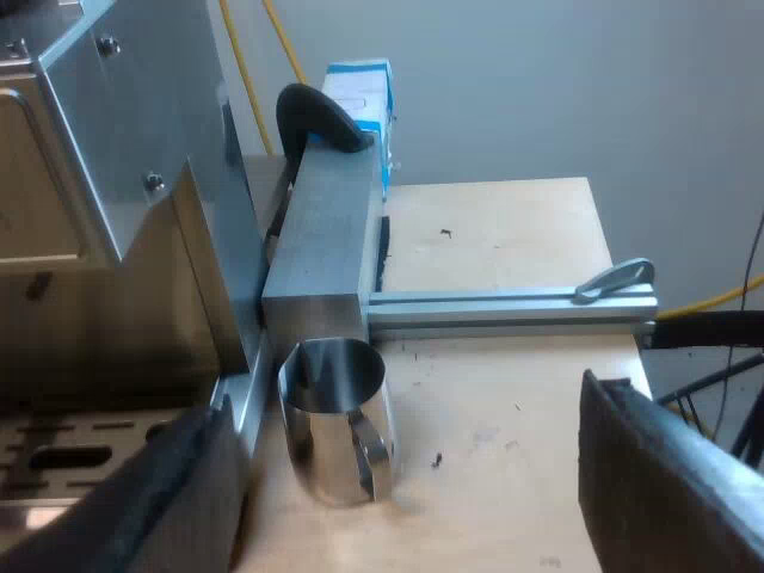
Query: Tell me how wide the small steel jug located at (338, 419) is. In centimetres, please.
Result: 6.9 centimetres
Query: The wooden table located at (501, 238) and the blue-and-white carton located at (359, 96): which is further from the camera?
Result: the blue-and-white carton
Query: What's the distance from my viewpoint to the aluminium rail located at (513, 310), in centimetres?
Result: 60.6 centimetres
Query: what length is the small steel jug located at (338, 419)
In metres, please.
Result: 0.113 metres
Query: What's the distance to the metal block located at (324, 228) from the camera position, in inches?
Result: 25.1 inches
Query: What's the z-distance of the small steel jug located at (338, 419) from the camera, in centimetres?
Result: 44.7 centimetres
